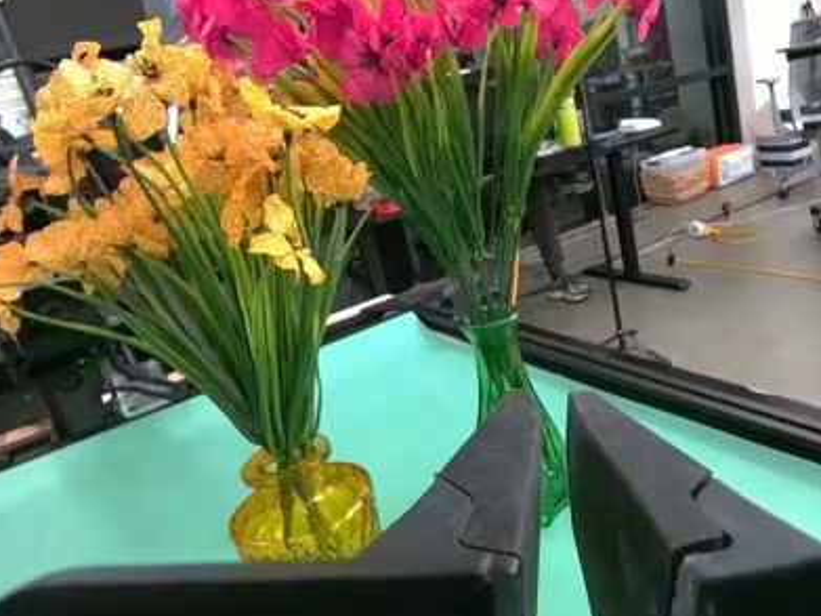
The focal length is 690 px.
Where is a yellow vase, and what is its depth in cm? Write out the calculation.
Location: (307, 520)
Opposite edges: (246, 499), (372, 499)
Size in pixels = 372 − 246 = 126 px
Actual size ≈ 6.2 cm
Distance = focal length × actual size / size in pixels = 690 × 6.2 / 126 = 34.0 cm
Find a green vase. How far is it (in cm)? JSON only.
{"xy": [494, 337], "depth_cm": 39.2}
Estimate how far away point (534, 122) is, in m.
0.349
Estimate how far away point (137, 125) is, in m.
0.265
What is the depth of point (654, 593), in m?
0.066
